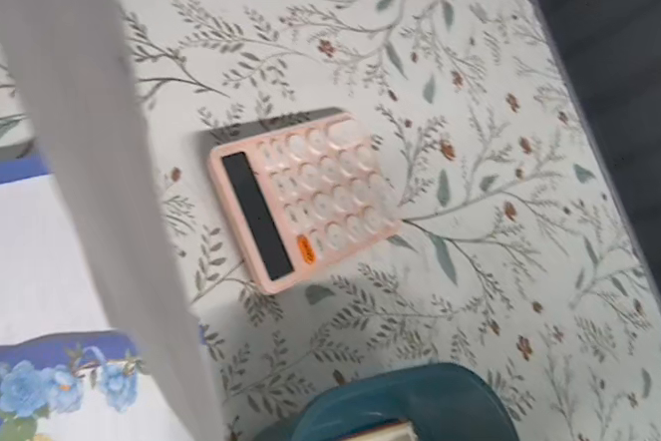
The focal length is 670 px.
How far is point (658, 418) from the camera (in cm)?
55.8
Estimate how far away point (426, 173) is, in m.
0.508
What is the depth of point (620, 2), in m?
0.699
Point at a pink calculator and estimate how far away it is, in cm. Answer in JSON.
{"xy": [302, 186], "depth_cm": 41.9}
